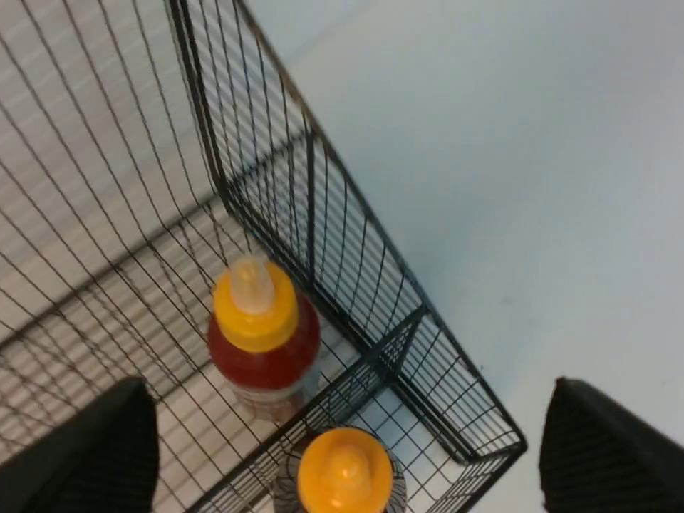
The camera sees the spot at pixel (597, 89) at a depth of 0.502 m.
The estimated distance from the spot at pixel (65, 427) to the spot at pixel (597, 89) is 0.497 m.
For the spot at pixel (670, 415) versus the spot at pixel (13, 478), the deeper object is the spot at pixel (670, 415).
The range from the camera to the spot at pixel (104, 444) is 0.093 m.
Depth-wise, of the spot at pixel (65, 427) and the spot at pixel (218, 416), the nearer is the spot at pixel (65, 427).
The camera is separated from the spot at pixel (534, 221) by 0.463 m.
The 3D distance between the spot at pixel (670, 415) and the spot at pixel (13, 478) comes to 0.434 m.
